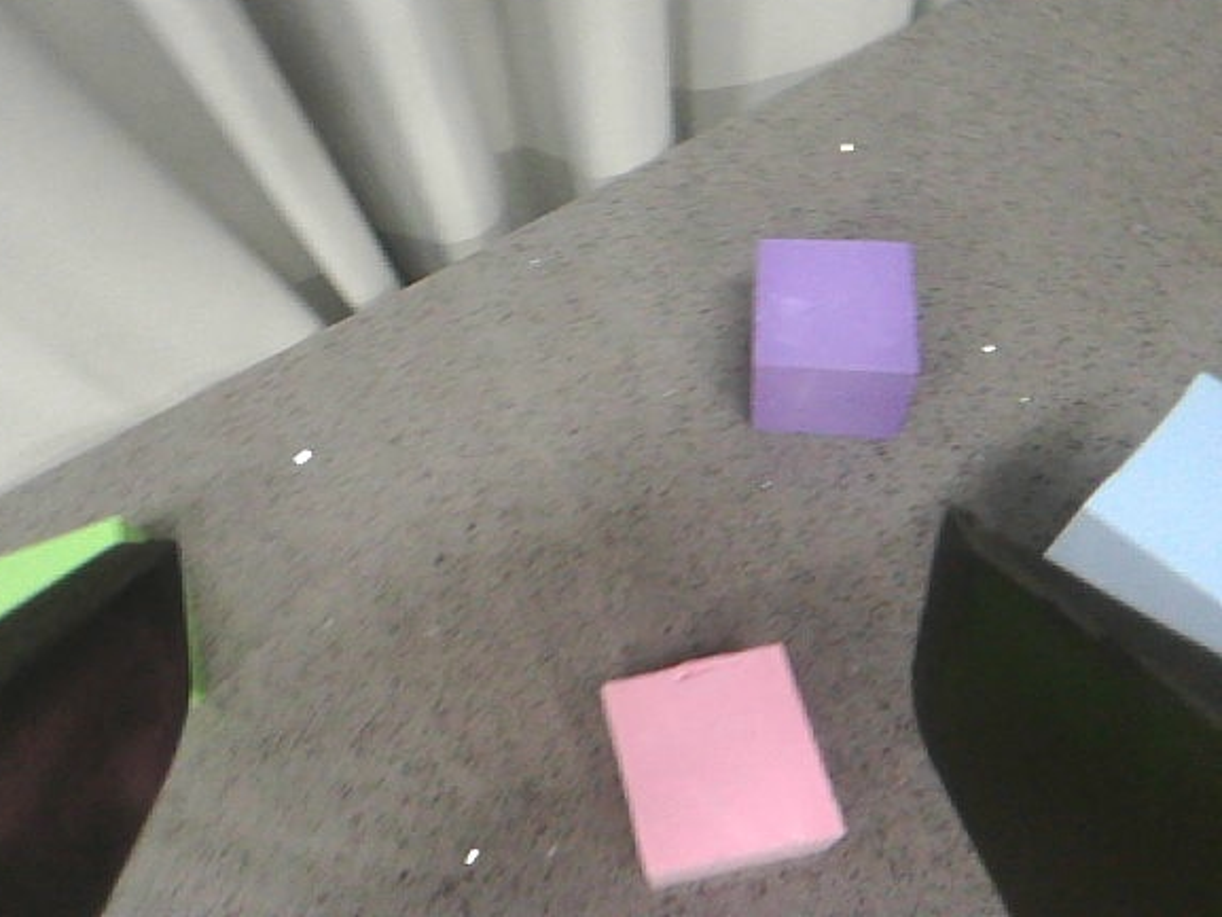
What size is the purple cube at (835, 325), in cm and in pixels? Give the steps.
True span ~ 7.9 cm
Edge pixels: (835, 240), (835, 433)
Span in pixels = 433 - 240 = 193 px
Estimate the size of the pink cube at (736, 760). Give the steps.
True span ~ 6.0 cm
Edge pixels: (624, 787), (814, 743)
Span in pixels = sqrt((814 - 624)**2 + (787 - 743)**2) = 195 px
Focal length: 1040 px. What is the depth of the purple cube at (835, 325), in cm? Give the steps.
Depth = focal length * true span / span in pixels = 1040 * 7.9 / 193 = 42.6 cm
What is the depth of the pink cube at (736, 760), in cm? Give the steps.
Depth = focal length * true span / span in pixels = 1040 * 6.0 / 195 = 32.0 cm
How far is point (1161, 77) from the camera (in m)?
0.506
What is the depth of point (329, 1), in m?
0.391
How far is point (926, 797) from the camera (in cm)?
36.6
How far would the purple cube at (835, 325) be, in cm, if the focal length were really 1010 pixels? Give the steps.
Depth = focal length * true span / span in pixels = 1010 * 7.9 / 193 = 41.3 cm
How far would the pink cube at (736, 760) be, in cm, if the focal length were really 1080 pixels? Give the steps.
Depth = focal length * true span / span in pixels = 1080 * 6.0 / 195 = 33.2 cm
